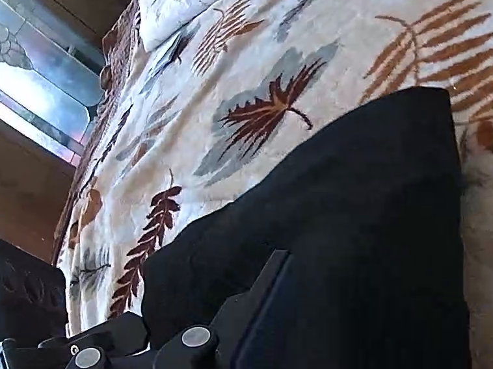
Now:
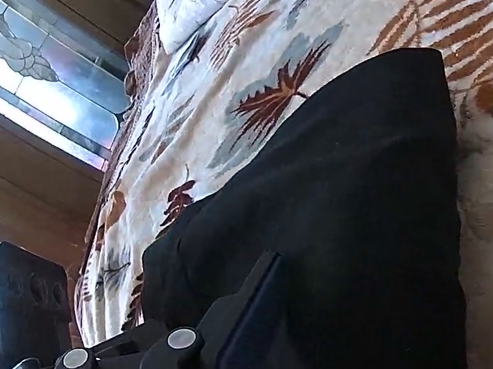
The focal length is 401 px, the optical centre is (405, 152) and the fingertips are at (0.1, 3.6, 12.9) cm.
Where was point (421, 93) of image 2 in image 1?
[430, 132]
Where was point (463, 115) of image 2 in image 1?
[464, 148]
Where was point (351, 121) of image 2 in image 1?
[367, 154]
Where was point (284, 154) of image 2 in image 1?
[297, 180]
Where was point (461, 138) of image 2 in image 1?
[464, 172]
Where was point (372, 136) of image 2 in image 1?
[389, 170]
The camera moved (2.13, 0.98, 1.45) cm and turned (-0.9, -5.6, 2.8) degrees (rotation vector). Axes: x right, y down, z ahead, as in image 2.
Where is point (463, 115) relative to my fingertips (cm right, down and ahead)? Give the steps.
Same point in image 1: (464, 148)
Lens distortion: small
Corrected for the turn = (464, 148) rotated by (0.9, 5.6, -2.8) degrees = (504, 138)
Parallax in x = 504 - 463 = 41 px
Pixels from centre = 504 - 405 = 99 px
Depth = (focal length * move right - pixels from centre * move ahead) / parallax = (401 * 2.13 - 99 * 1.45) / 41 = (854.13 - 143.55) / 41 = 710.58 / 41 = 17.3 cm
Right of the camera = (x - centre x) * depth / focal length = (463 - 405) * 17.3 / 401 = 2.5 cm
Down from the camera = (y - centre y) * depth / focal length = (115 - 152) * 17.3 / 401 = -1.6 cm
Offset = (right, down, depth) - fingertips = (2.5, -1.6, 17.3) - (0.1, 3.6, 12.9) = (2.4, -5.2, 4.4) cm
Is that point where the fingertips would close? no
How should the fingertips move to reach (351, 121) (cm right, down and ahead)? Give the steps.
Same point in image 1: (367, 154)
Lens distortion: small
Corrected for the turn = (367, 154) rotated by (0.9, 5.6, -2.8) degrees = (406, 149)
Parallax in x = 406 - 351 = 55 px
Pixels from centre = 406 - 405 = 1 px
Depth = (focal length * move right - pixels from centre * move ahead) / parallax = (401 * 2.13 - 1 * 1.45) / 55 = (854.13 - 1.45) / 55 = 852.68 / 55 = 15.5 cm
Right of the camera = (x - centre x) * depth / focal length = (351 - 405) * 15.5 / 401 = -2.1 cm
Down from the camera = (y - centre y) * depth / focal length = (121 - 152) * 15.5 / 401 = -1.2 cm
Offset = (right, down, depth) - fingertips = (-2.1, -1.2, 15.5) - (0.1, 3.6, 12.9) = (-2.2, -4.8, 2.6) cm
Is that point where the fingertips would close? no
